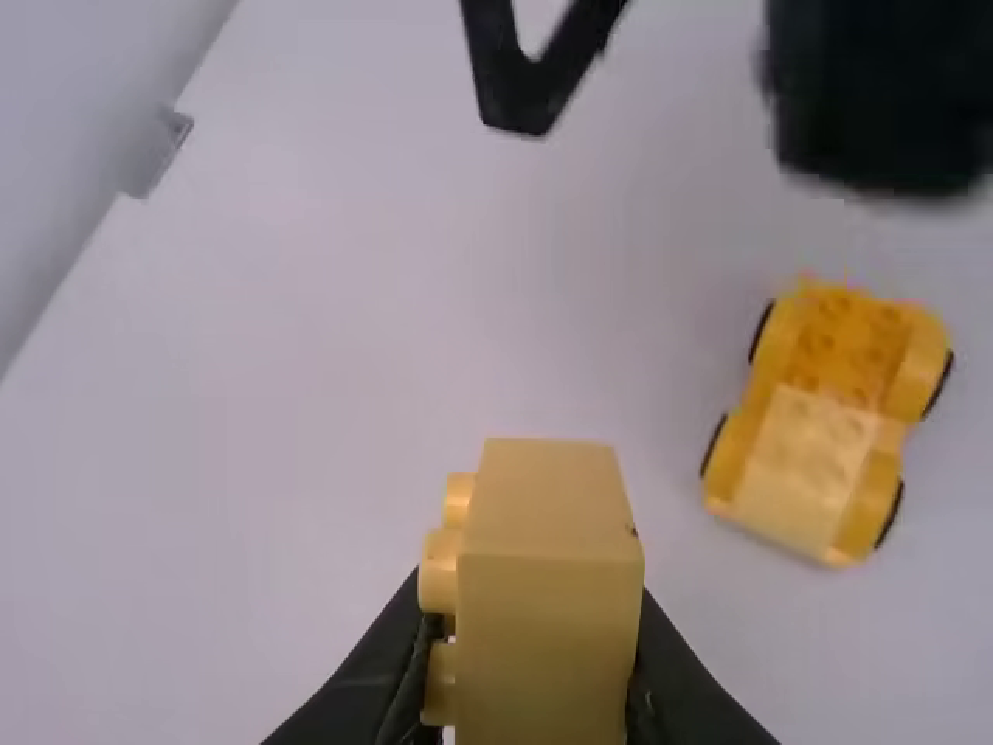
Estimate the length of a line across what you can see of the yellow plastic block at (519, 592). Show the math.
True size ~ 2.4 cm
Edge pixels: (421, 592), (641, 592)
Size in the image = 641 - 421 = 220 px
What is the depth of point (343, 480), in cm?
28.6
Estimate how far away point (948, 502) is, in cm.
20.7
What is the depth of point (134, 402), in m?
0.35
